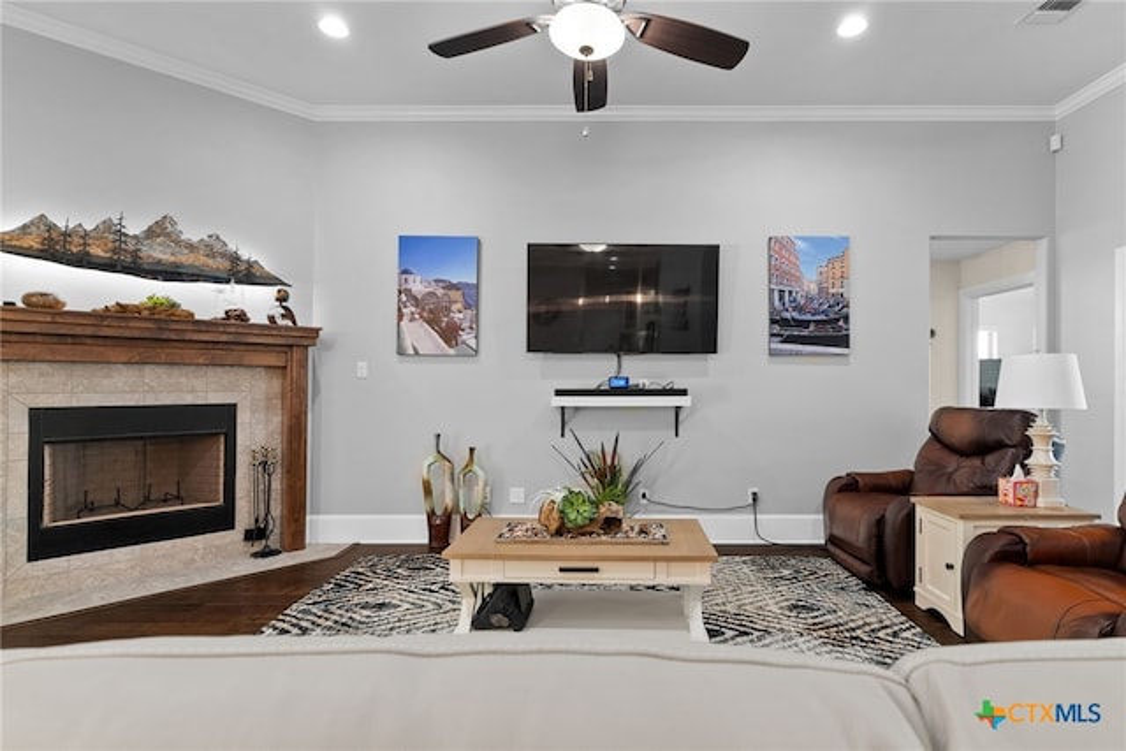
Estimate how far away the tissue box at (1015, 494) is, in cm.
290.2
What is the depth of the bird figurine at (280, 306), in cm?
418.2
